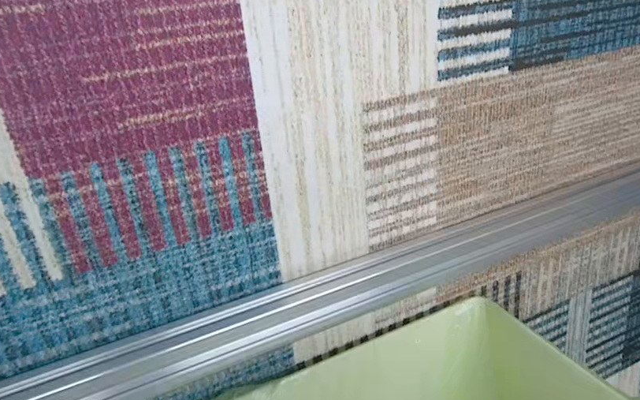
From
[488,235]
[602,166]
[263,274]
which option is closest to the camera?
[263,274]

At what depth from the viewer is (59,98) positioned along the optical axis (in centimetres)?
30.9

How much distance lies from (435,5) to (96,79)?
0.727 feet

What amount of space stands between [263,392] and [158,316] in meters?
0.09

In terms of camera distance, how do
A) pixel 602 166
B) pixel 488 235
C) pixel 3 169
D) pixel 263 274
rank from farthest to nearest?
pixel 602 166
pixel 488 235
pixel 263 274
pixel 3 169

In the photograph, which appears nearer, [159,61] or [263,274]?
[159,61]

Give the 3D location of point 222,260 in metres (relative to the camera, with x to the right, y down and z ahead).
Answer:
(-0.065, 0.041, 0.380)

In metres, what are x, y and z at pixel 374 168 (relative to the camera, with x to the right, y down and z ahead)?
(0.043, -0.021, 0.401)

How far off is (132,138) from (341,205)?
149 millimetres

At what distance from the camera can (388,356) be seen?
432 millimetres

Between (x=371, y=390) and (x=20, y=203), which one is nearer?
(x=20, y=203)

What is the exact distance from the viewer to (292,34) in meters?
0.34

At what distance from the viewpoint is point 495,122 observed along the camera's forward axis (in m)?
0.43

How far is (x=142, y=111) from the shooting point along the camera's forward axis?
32.7cm

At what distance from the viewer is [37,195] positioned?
1.054 feet

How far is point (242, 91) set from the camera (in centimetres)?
34.4

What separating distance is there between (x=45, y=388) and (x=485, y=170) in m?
0.35

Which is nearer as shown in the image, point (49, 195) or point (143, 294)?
point (49, 195)

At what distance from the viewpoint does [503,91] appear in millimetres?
424

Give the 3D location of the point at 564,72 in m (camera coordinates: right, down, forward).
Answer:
(0.214, -0.104, 0.444)

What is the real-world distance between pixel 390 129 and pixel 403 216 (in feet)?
0.24

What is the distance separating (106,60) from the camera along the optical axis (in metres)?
0.31

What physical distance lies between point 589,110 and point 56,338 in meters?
0.46
